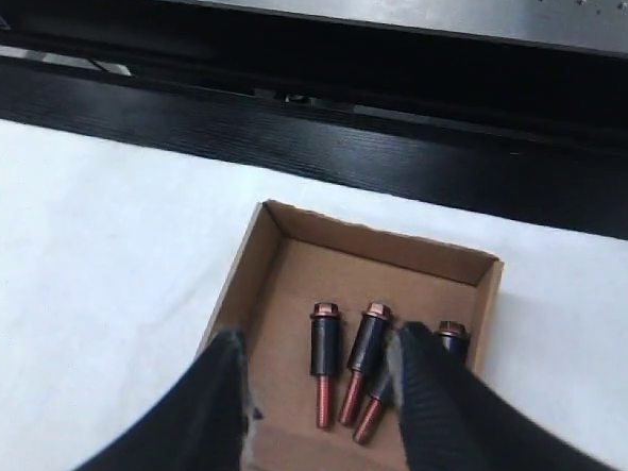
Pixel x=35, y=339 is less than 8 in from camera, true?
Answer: no
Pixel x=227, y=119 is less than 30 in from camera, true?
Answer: yes
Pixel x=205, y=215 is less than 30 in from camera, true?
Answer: yes
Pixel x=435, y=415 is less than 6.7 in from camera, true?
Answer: yes
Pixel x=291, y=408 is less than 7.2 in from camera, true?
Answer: no
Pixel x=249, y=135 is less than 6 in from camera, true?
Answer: no
